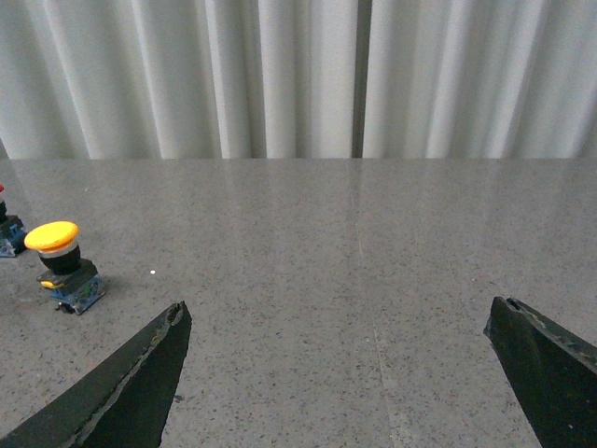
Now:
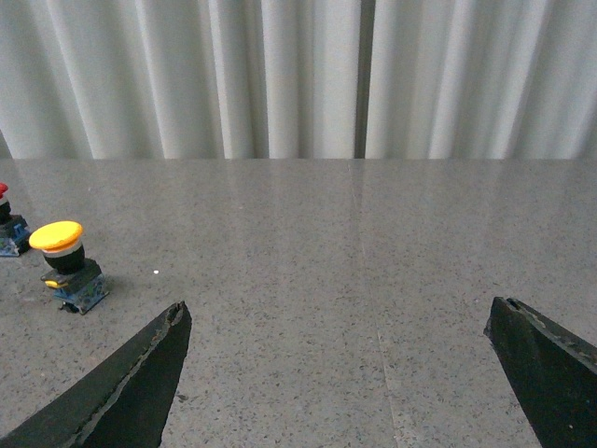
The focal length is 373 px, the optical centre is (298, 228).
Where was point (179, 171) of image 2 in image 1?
[176, 171]
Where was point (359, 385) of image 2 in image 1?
[355, 385]
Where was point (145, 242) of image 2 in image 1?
[142, 242]
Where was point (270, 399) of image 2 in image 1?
[266, 398]
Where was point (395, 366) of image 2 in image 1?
[391, 365]
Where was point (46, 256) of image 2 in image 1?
[42, 256]
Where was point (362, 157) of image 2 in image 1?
[359, 156]
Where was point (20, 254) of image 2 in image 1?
[17, 254]
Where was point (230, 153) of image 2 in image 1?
[228, 153]
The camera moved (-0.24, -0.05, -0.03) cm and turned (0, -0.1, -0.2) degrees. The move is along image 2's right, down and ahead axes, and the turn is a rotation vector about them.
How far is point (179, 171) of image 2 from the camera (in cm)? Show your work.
In image 1: (176, 171)
Lens distortion: small
Corrected for the turn = (176, 171) rotated by (0, 0.1, 0.2) degrees = (177, 171)
Shift in x = 177 − 179 = -2 px, too small to triangulate
Depth ≈ 63.2 cm
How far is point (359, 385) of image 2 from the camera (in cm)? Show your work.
In image 1: (355, 385)
Lens distortion: small
Corrected for the turn = (355, 385) rotated by (0, 0.1, 0.2) degrees = (355, 385)
Shift in x = 355 − 359 = -4 px, too small to triangulate
Depth ≈ 26.5 cm
